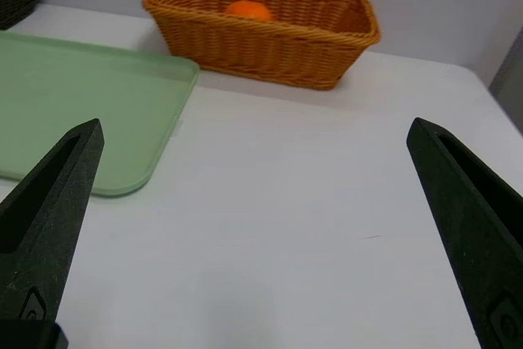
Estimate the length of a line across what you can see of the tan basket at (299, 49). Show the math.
Actual size ≈ 25.5 cm
Edges: (151, 14), (369, 45)
Size in the image = √((369 − 151)² + (45 − 14)²) = 220 px
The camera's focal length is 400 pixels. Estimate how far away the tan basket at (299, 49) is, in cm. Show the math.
Depth = focal length × actual size / size in the image = 400 × 25.5 / 220 = 46.4 cm
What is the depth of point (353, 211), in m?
0.348
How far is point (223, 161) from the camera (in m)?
0.387
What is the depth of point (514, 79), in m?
0.657
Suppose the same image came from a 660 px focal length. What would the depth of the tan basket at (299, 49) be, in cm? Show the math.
Depth = focal length × actual size / size in the image = 660 × 25.5 / 220 = 76.5 cm
